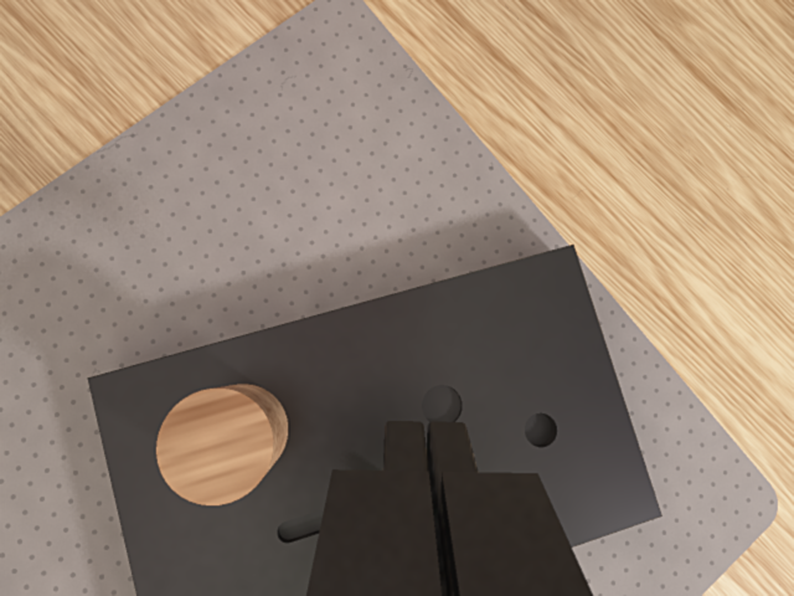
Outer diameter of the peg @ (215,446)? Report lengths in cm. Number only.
4
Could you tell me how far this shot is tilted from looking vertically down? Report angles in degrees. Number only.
9
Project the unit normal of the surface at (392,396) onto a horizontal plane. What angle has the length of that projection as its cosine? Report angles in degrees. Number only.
90
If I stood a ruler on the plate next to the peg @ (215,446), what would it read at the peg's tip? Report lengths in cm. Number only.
4
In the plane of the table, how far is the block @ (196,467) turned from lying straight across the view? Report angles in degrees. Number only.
16
